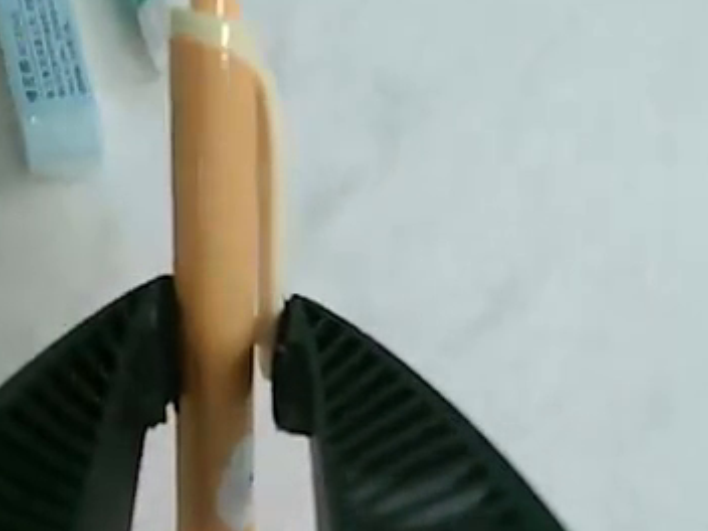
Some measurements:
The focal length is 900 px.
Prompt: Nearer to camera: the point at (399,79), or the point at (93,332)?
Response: the point at (93,332)

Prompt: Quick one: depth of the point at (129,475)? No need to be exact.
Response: about 0.12 m

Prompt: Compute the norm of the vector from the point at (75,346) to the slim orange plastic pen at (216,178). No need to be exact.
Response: about 0.03 m

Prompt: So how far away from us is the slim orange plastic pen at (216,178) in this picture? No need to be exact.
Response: about 0.13 m

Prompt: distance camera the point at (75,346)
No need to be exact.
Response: about 0.12 m

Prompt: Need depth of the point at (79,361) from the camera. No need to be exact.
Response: about 0.12 m

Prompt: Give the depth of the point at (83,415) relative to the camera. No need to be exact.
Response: about 0.11 m

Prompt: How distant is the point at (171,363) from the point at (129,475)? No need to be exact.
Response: about 0.02 m

